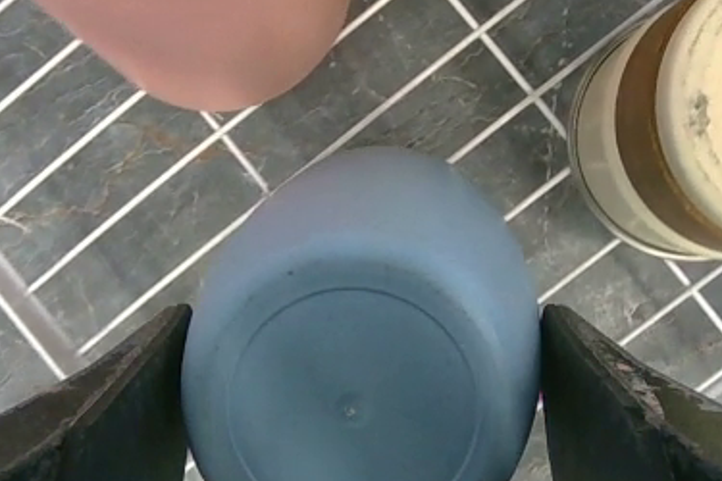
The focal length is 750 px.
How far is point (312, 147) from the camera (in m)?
0.286
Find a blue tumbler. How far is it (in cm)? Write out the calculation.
Pixel: (362, 362)
Edge pixels: (185, 357), (538, 357)
Size in the image = 538 − 185 = 353 px
Physical size ≈ 5.3 cm
Distance = focal length × physical size ÷ size in the image = 750 × 5.3 ÷ 353 = 11.3 cm
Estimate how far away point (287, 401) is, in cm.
11.0
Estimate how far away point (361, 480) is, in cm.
11.1
